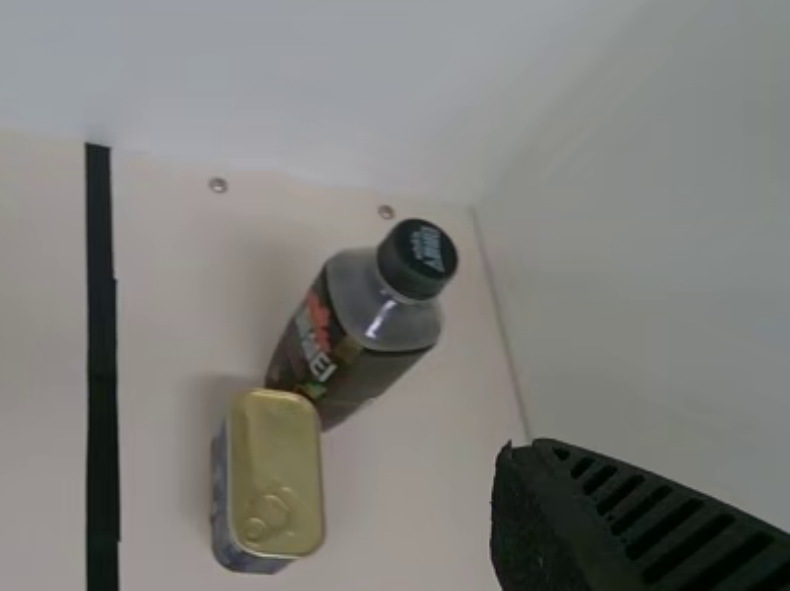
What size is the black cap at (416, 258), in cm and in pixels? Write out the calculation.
True size ≈ 3.6 cm
Opposite edges: (389, 235), (445, 282)
Size in the image = √((445 - 389)² + (282 - 235)²) = 73 px
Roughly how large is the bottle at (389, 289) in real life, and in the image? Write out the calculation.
True size ≈ 12.5 cm
Opposite edges: (310, 400), (436, 225)
Size in the image = √((436 - 310)² + (400 - 225)²) = 216 px
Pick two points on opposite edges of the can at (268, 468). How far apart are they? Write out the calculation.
True size ≈ 10.5 cm
Opposite edges: (268, 390), (268, 573)
Size in the image = 573 - 390 = 183 px
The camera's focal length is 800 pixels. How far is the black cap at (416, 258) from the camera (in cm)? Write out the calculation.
Distance = focal length × true size / size in the image = 800 × 3.6 / 73 = 39.5 cm
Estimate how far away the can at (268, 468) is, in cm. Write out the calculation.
Distance = focal length × true size / size in the image = 800 × 10.5 / 183 = 45.9 cm
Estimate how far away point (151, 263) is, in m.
0.541
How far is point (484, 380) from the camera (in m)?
0.601
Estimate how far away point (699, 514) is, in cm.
8.8
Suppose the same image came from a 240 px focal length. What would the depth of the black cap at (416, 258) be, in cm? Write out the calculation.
Distance = focal length × true size / size in the image = 240 × 3.6 / 73 = 11.8 cm
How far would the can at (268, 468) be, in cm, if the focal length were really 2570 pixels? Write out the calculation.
Distance = focal length × true size / size in the image = 2570 × 10.5 / 183 = 147.5 cm
